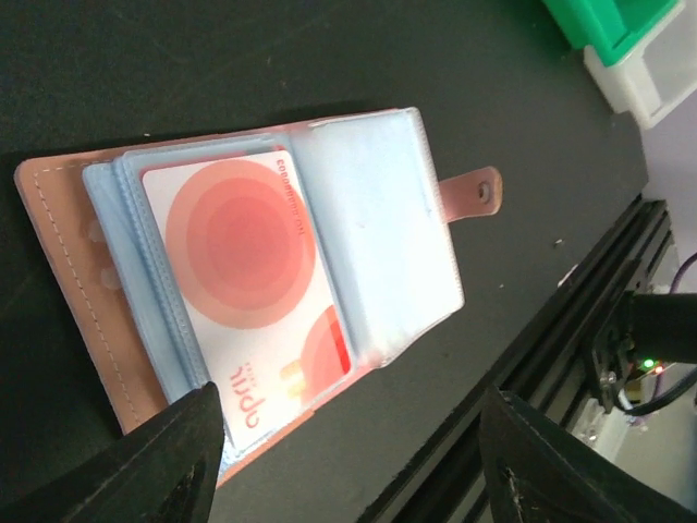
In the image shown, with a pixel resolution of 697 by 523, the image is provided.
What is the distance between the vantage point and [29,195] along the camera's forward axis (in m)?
0.10

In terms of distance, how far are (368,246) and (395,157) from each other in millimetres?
41

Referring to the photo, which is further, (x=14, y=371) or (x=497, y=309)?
(x=497, y=309)

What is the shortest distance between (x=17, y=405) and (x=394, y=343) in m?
0.12

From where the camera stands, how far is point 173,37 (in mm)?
136

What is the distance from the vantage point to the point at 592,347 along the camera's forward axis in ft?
1.10

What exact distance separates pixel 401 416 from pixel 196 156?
0.461 ft

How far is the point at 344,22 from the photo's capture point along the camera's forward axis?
0.624ft

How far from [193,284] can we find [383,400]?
104 mm

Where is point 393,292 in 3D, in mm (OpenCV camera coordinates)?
(18, 12, 179)

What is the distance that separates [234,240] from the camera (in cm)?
13.1

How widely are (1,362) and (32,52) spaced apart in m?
0.08

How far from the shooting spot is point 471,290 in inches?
9.54

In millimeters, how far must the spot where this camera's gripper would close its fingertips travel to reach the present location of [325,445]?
78

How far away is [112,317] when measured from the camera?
111 millimetres

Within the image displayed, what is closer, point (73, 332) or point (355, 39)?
point (73, 332)

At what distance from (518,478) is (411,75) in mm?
196

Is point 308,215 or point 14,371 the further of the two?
point 308,215

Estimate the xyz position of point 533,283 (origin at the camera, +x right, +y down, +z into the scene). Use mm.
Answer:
(128, 13, 296)

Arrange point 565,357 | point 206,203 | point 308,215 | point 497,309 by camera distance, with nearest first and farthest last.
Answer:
point 206,203
point 308,215
point 497,309
point 565,357

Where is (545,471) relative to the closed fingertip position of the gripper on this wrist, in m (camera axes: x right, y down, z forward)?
(0.032, 0.001, -0.025)

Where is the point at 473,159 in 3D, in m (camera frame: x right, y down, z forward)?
(0.074, -0.063, 0.255)

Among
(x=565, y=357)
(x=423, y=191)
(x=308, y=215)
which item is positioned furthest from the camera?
(x=565, y=357)

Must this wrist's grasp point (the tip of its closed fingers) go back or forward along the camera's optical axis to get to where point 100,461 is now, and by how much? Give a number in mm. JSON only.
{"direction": "back", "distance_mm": 33}

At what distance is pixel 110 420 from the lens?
4.54 inches

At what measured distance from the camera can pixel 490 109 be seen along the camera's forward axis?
10.82 inches

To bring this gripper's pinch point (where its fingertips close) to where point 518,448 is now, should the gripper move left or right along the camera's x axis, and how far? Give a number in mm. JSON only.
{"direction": "right", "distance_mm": 31}
